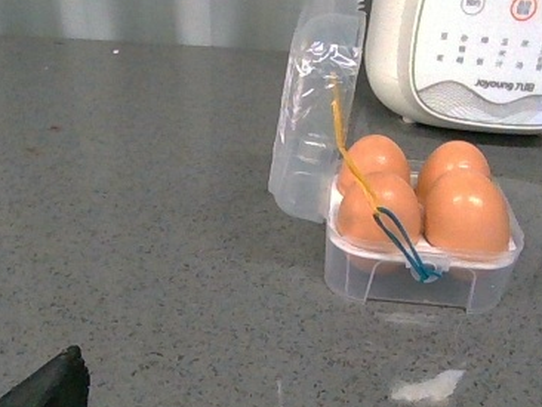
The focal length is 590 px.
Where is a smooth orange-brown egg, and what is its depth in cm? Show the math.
Pixel: (464, 206)
Opposite edges: (425, 211), (507, 211)
Size in the image = 507 - 425 = 82 px
Real size ≈ 3.9 cm
Distance = focal length · real size / size in the image = 590 · 3.9 / 82 = 28.1 cm
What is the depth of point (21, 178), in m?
0.408
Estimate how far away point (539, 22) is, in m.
0.433
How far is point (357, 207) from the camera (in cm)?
28.5
